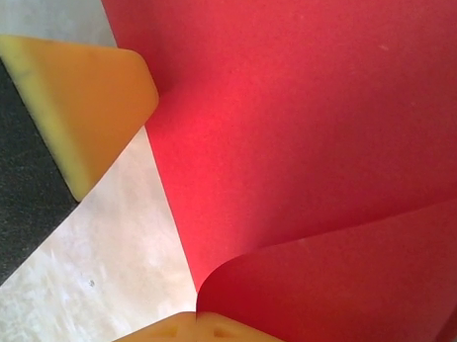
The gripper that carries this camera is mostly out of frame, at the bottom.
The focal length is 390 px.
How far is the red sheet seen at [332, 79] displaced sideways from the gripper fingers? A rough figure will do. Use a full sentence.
The lateral shift required before the jaws line up with the red sheet seen at [332, 79] is 26 mm right.

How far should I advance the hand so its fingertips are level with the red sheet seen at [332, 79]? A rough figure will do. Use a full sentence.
The axial distance from the jaws to the red sheet seen at [332, 79] is 7 mm.

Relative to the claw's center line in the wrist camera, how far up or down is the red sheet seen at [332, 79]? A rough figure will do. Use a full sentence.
The end-effector-frame vertical offset from the gripper line to the red sheet seen at [332, 79] comes out to 58 mm up.

